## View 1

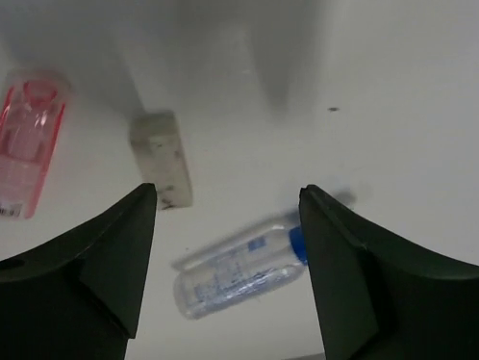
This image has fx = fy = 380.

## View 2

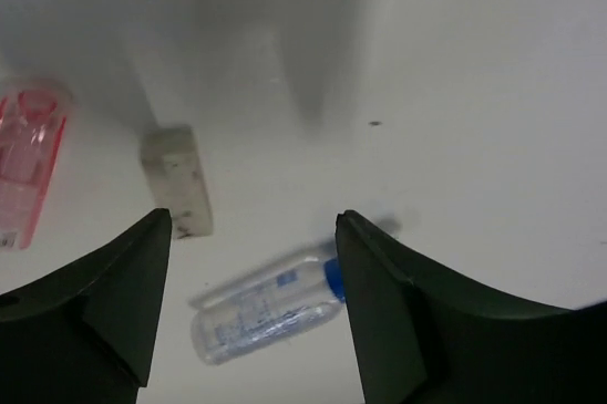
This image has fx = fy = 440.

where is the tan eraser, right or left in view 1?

left

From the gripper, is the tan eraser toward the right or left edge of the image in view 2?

left

